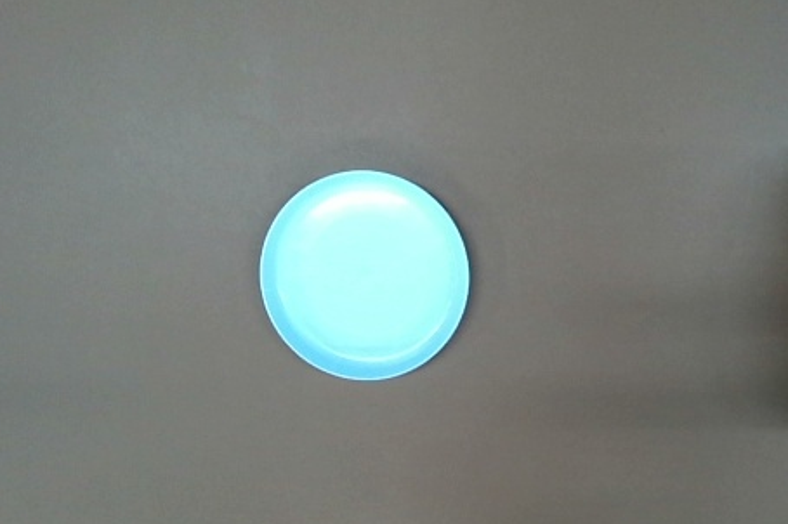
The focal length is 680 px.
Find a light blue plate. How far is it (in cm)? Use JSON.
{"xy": [365, 257], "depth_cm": 60.6}
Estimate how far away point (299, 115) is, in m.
0.592
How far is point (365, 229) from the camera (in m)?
0.602
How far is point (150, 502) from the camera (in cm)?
65.4
